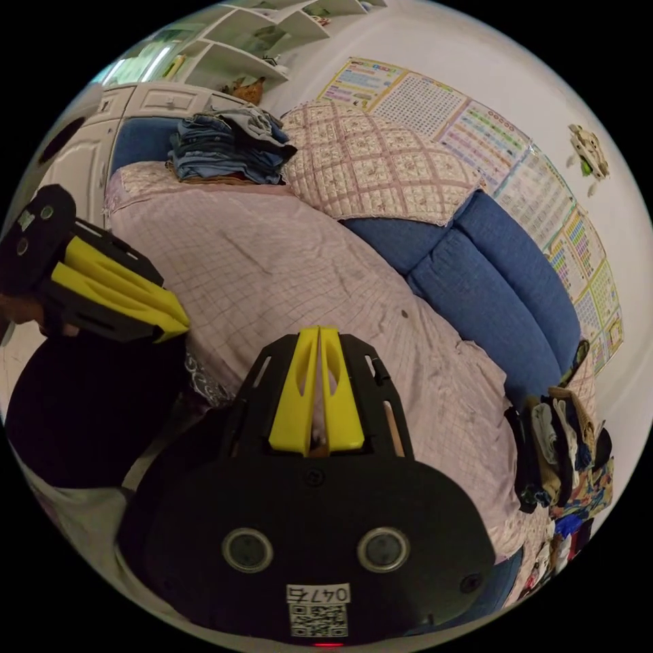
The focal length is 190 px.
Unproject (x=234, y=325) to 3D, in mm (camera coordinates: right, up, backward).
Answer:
(-109, 7, -203)

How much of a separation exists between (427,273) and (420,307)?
13.8 centimetres

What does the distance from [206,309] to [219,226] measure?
0.208m

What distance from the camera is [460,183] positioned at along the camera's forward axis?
0.478 metres

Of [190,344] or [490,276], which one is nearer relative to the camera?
[190,344]

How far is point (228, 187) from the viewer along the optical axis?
44.5 centimetres

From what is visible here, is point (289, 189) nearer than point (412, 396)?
No

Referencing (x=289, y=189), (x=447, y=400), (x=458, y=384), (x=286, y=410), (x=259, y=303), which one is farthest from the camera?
(x=289, y=189)

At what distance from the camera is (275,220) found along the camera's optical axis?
430mm

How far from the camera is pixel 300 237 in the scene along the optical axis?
43.5cm

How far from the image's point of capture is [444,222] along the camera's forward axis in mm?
544

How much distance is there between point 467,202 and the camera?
54.1 centimetres

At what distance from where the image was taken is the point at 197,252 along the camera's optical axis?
230 mm

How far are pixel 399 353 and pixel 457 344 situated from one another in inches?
15.42

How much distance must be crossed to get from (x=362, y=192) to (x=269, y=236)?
0.425m

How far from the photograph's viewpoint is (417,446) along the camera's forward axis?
221mm

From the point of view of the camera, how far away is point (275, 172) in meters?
0.571

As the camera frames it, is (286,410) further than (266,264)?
No

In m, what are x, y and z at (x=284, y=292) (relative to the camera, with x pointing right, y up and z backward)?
(-0.065, 0.057, -0.269)

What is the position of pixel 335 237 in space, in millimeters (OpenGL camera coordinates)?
(16, 286, -546)

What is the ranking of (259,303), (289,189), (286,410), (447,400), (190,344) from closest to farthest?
(286,410), (190,344), (259,303), (447,400), (289,189)

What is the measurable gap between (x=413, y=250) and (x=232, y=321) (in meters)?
0.644

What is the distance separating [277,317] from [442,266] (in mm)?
608
